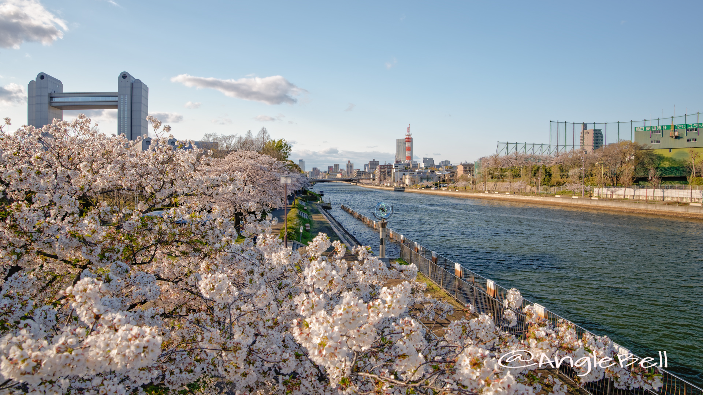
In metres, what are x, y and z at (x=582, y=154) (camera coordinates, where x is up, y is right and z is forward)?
(9.28, 49.47, 74.12)

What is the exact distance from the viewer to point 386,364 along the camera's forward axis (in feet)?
15.1

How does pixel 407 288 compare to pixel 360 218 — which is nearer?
pixel 407 288

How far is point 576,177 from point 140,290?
285 feet

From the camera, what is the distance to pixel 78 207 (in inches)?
232

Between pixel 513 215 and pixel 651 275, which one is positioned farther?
pixel 513 215

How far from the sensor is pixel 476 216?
1938 inches

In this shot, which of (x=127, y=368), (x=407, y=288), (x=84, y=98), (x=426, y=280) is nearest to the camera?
(x=127, y=368)

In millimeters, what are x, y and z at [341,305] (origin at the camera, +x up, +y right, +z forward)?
(-1094, -98, 3490)

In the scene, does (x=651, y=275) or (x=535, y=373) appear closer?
(x=535, y=373)

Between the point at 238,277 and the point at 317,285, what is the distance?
254 centimetres

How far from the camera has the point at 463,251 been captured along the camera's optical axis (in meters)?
26.5

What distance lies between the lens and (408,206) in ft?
218

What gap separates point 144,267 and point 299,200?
48.0 meters

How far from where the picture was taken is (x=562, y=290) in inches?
679

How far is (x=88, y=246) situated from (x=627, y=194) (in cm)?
6889

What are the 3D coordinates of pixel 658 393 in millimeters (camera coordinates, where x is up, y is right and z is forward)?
(-3878, 6072, 6852)

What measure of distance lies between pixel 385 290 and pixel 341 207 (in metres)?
60.5

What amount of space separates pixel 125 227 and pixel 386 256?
18.2 m

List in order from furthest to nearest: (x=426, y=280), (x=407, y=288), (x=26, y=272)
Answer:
(x=426, y=280)
(x=26, y=272)
(x=407, y=288)

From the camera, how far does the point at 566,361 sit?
21.7ft

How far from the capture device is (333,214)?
52188 mm

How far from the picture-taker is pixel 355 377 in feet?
14.3
